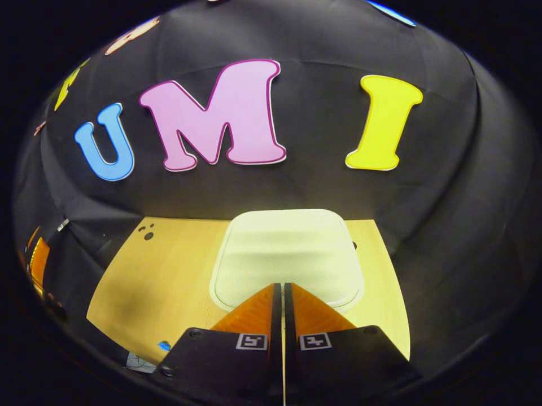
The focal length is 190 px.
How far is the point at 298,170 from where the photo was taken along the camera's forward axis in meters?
0.46

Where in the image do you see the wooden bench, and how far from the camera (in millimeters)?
[167, 271], 533 millimeters

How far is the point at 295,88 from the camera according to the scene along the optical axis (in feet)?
0.97

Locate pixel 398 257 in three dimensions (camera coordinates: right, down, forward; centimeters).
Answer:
(56.0, 26.7, 62.2)

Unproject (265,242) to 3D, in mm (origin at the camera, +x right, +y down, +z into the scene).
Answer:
(-8, 65, 256)

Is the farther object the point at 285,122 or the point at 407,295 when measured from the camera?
the point at 407,295

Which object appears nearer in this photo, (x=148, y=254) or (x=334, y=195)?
(x=334, y=195)

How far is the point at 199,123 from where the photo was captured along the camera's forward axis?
0.36 m

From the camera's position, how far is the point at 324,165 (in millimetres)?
435

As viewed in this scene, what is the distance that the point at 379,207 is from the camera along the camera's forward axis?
54.0 centimetres

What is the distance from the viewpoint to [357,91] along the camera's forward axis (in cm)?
27.5

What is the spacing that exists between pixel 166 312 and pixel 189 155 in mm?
534

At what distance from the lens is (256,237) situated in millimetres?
268

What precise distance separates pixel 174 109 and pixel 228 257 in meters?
0.39

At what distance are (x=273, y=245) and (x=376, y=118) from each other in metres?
0.37

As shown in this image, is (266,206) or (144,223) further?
(144,223)

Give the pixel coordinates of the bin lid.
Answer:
(288, 253)

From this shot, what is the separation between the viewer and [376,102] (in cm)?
28.1

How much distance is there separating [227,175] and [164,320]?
21.37 inches
